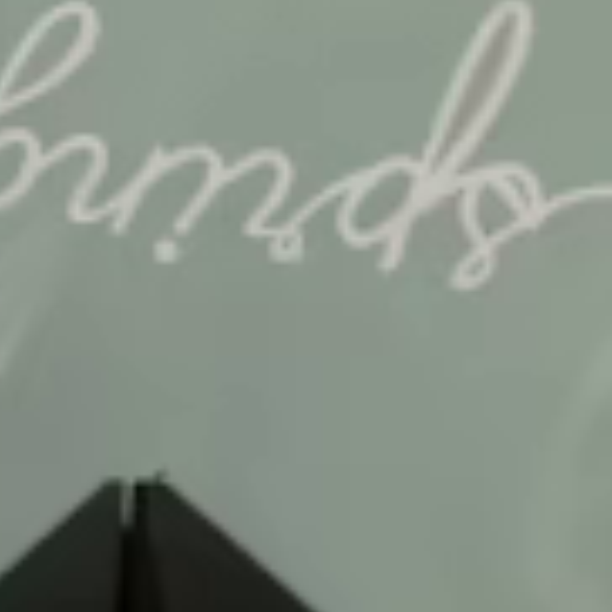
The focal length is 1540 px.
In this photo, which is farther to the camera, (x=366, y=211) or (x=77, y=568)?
(x=366, y=211)

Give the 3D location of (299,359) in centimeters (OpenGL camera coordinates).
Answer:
(-0.1, -0.9, -25.9)

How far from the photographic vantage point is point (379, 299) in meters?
0.250

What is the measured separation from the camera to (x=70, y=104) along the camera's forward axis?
0.247 m

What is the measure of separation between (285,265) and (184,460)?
44 mm

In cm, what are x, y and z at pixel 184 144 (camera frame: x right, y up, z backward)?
(-1.9, 2.6, -24.6)

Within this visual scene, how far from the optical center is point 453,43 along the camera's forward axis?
0.229 metres

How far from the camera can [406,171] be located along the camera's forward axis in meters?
0.240

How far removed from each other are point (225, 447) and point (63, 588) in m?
0.112

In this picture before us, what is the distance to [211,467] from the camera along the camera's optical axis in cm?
27.2

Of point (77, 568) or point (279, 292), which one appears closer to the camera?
point (77, 568)

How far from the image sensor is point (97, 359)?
0.878ft

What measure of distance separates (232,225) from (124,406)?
4.2 centimetres

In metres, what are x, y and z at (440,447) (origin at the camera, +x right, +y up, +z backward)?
(0.022, -0.023, -0.260)

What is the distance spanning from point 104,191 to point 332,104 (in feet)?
0.138

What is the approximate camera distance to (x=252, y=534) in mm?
277

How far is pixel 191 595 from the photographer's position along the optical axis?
0.157 m

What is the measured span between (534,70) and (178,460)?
0.094 meters

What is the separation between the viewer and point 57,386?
272 mm

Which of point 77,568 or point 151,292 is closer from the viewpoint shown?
point 77,568

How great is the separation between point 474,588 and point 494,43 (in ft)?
0.316
